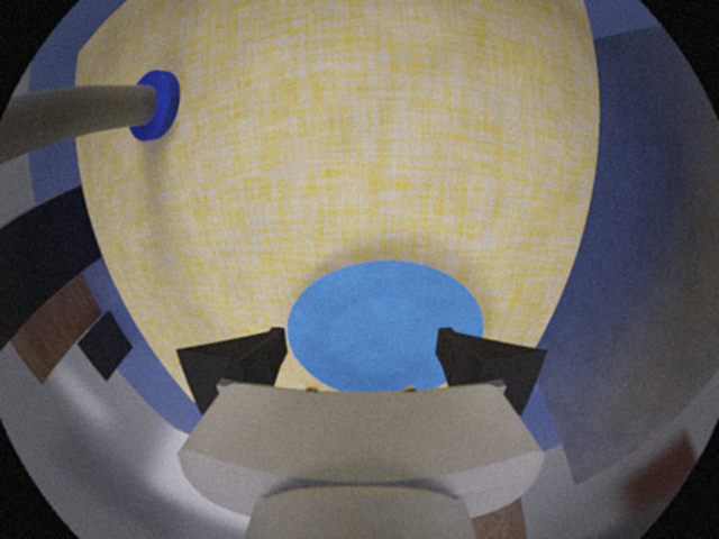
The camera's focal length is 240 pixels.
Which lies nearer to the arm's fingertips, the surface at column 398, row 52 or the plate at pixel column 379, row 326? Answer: Closest is the plate at pixel column 379, row 326.
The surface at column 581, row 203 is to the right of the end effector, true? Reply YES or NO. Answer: YES
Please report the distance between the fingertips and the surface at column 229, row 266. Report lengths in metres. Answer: About 0.219 meters from the surface at column 229, row 266.
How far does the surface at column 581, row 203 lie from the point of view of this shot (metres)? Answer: Depth: 0.194 meters.
